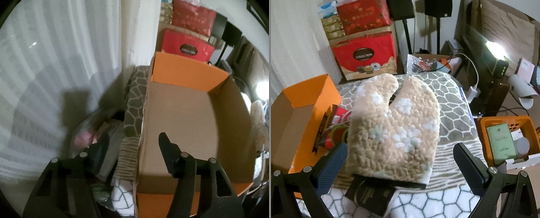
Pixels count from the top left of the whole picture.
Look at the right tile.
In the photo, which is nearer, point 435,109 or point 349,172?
point 349,172

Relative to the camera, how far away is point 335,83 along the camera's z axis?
2.396 ft

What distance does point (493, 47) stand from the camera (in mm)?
376

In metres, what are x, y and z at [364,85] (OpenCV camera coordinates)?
(-0.066, -0.038, 0.191)

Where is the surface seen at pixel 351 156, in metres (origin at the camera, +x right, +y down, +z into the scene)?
(-0.070, 0.063, 0.148)

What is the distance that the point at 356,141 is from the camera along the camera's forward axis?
0.156 m

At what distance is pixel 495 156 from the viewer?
0.254 meters

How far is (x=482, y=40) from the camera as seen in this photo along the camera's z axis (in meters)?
0.634

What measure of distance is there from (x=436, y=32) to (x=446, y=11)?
0.945 feet

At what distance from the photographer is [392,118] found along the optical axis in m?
0.210

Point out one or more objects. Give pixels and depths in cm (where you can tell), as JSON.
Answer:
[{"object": "patterned blanket", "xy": [453, 113], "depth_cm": 28.1}, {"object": "orange crate", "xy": [511, 133]}, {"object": "black booklet", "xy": [370, 195], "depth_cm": 15.4}, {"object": "sofa", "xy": [527, 51]}]

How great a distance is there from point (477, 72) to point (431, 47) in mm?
711

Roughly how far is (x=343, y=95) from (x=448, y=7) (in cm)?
83.8

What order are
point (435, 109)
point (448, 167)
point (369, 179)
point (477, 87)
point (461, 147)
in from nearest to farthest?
point (461, 147) → point (369, 179) → point (448, 167) → point (435, 109) → point (477, 87)

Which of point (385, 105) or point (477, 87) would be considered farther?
point (477, 87)

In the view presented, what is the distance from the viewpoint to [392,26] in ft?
2.238

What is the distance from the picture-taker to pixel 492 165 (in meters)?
0.247

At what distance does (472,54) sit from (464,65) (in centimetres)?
11.7
